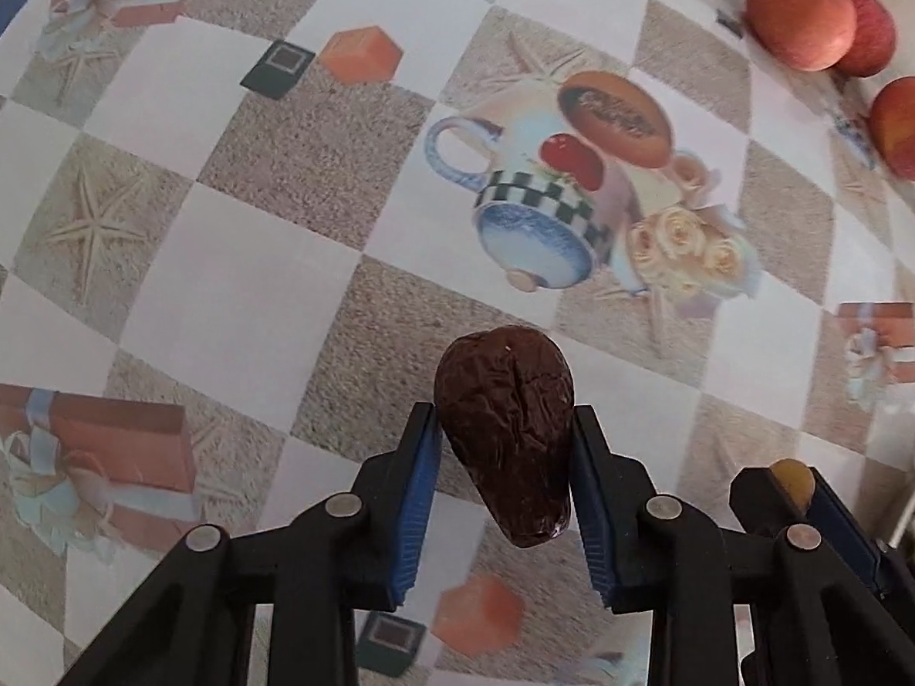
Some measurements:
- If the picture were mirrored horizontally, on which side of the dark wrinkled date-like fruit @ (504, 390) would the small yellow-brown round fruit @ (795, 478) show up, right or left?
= left
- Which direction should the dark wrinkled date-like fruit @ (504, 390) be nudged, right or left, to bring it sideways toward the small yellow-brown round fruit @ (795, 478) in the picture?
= right
